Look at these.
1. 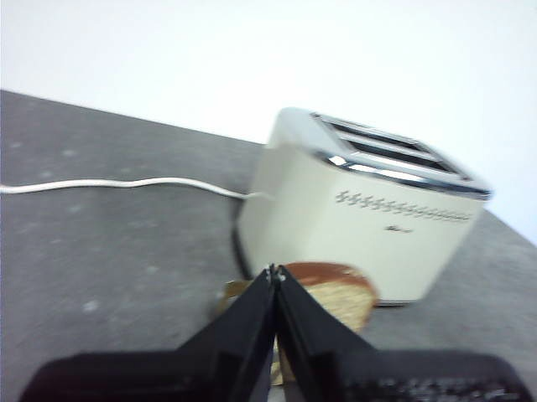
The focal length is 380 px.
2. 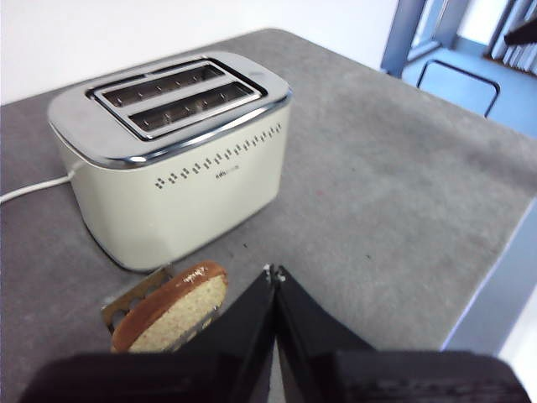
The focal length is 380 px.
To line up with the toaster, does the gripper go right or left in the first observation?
right

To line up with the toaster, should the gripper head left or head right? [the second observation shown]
left

